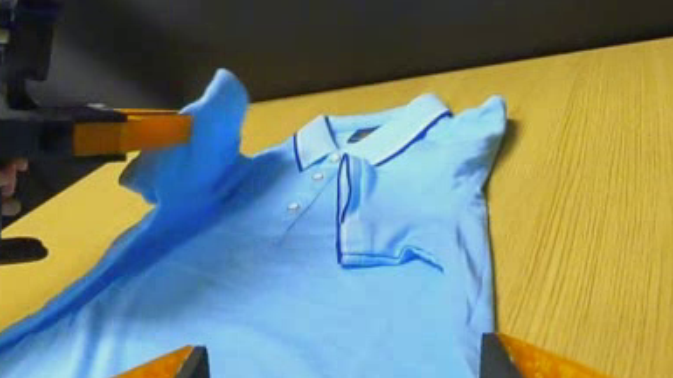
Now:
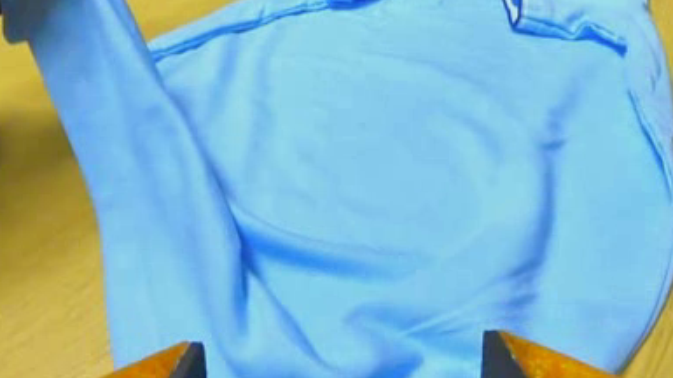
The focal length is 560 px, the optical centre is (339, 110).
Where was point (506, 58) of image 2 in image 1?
[331, 308]
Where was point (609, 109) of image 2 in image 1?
[423, 358]
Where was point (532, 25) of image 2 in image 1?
[356, 259]
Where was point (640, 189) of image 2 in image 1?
out of view
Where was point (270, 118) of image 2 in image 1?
out of view
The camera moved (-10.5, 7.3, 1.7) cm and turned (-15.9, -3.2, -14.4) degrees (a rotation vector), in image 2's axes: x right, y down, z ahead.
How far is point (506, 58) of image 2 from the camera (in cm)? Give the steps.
Match in image 1: (331, 308)
Lens distortion: too large to triangulate
Estimated depth ≈ 31.5 cm
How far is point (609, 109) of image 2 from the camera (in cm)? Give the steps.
Match in image 1: (423, 358)
Lens distortion: too large to triangulate
Estimated depth ≈ 25.6 cm
